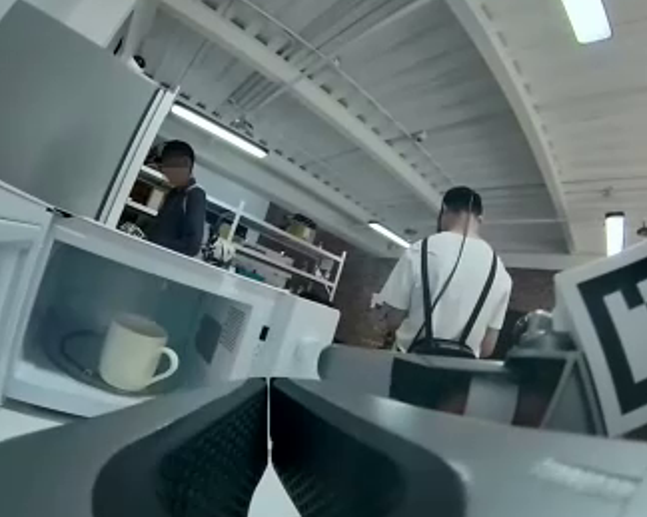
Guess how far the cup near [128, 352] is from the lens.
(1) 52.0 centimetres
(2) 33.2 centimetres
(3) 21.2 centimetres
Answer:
(2)
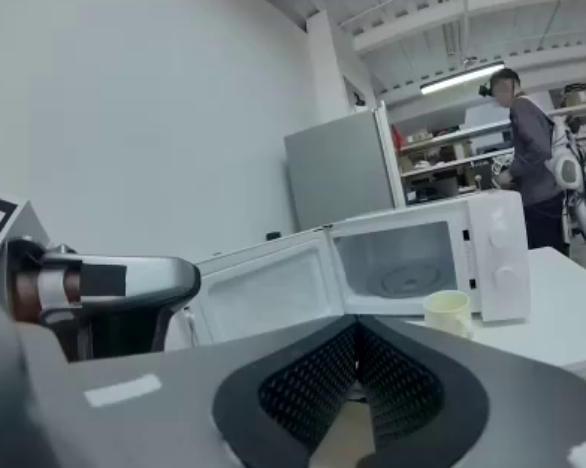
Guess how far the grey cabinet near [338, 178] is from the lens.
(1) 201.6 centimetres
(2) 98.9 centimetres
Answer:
(2)
